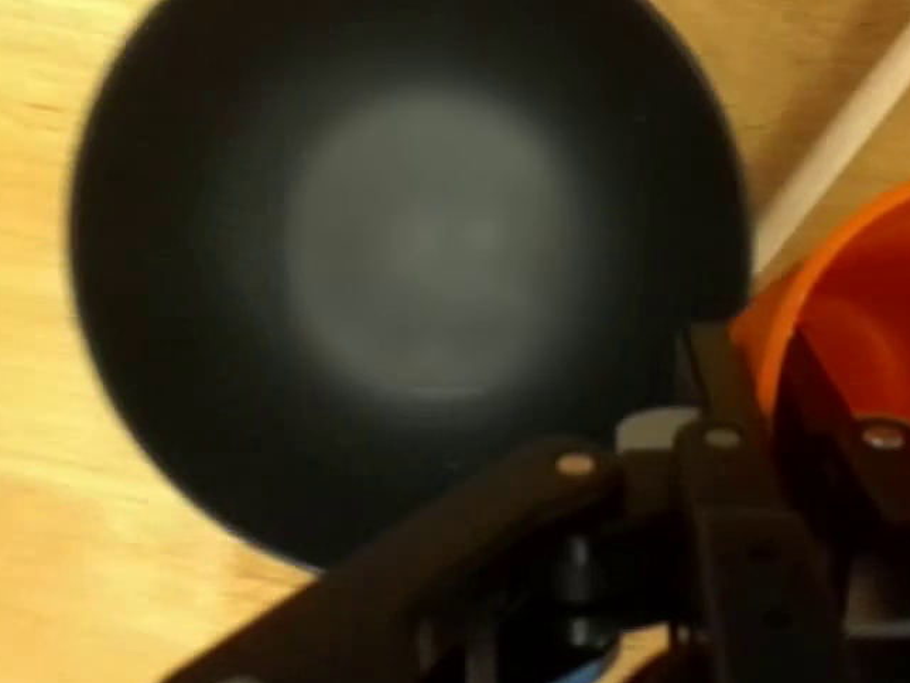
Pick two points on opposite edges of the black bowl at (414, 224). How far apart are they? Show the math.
Physical span ~ 16.8 cm
Edge pixels: (87, 337), (698, 67)
Apparent span = sqrt((698 - 87)**2 + (337 - 67)**2) = 668 px
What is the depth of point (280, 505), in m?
0.278
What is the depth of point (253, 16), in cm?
27.5
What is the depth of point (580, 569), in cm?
11.9
